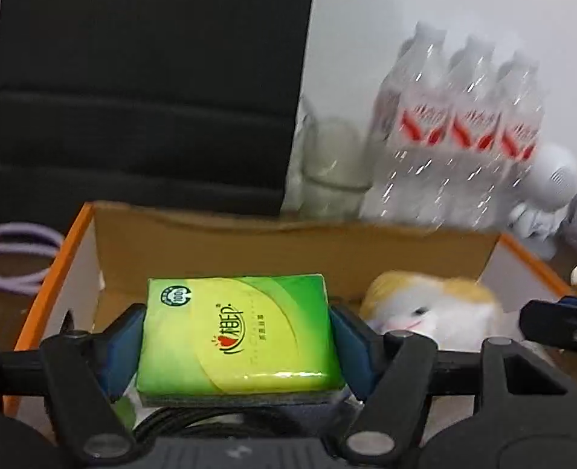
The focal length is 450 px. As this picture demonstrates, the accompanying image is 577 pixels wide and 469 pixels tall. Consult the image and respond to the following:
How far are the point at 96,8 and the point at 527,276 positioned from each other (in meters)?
0.40

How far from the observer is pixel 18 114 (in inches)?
12.28

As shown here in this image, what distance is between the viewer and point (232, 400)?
131 millimetres

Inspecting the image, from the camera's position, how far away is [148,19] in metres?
0.30

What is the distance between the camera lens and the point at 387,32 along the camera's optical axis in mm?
438

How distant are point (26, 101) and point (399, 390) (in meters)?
0.35

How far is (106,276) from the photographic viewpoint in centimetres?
30.7

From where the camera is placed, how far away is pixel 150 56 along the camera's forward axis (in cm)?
31.7

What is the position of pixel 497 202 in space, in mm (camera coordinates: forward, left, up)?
(506, -254, 34)

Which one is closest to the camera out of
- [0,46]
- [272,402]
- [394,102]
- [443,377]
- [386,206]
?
[443,377]

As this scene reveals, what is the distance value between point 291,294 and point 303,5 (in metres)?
0.25

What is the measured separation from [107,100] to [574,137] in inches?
22.73

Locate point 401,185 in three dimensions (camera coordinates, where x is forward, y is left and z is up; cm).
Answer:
(46.9, -12.1, 5.0)

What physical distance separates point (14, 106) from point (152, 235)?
16.6 cm

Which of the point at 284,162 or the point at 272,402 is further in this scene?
the point at 284,162

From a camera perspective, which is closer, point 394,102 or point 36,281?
point 36,281

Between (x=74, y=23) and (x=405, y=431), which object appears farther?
(x=74, y=23)

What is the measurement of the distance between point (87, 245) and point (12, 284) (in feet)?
0.26

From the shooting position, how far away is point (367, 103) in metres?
0.47

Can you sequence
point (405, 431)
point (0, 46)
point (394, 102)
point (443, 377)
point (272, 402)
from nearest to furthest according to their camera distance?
point (405, 431)
point (443, 377)
point (272, 402)
point (0, 46)
point (394, 102)

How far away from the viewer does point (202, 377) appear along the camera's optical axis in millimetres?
129

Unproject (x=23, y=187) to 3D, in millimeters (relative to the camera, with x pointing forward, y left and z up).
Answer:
(335, 223, 38)

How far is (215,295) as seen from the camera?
148 mm
